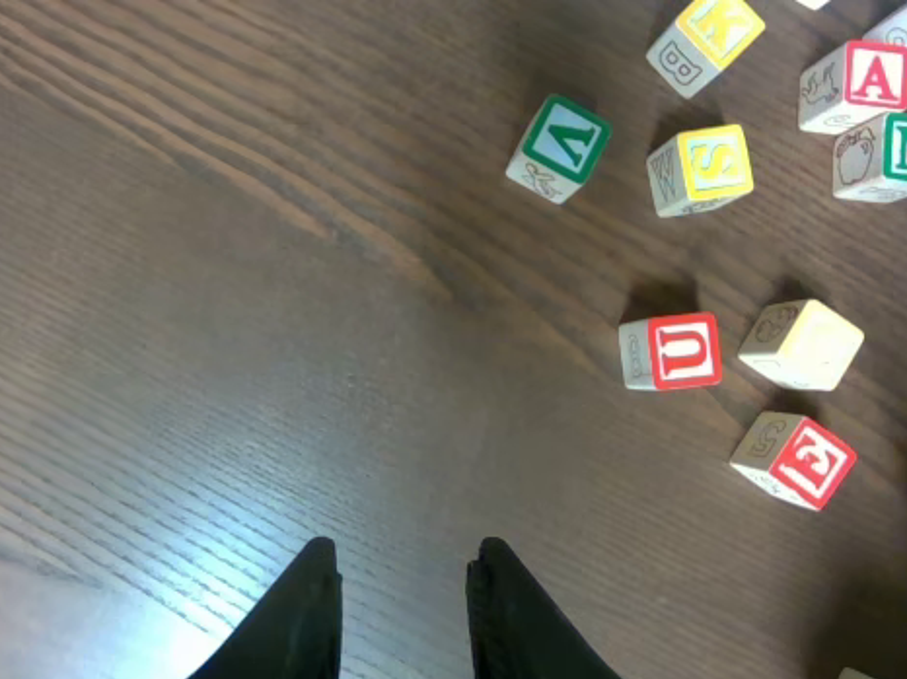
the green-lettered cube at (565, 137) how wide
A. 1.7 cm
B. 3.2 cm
B
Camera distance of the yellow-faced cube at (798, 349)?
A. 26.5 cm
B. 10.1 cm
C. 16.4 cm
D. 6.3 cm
A
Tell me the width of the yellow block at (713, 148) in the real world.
3.0 cm
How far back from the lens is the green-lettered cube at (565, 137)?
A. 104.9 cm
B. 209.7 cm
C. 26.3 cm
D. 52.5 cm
C
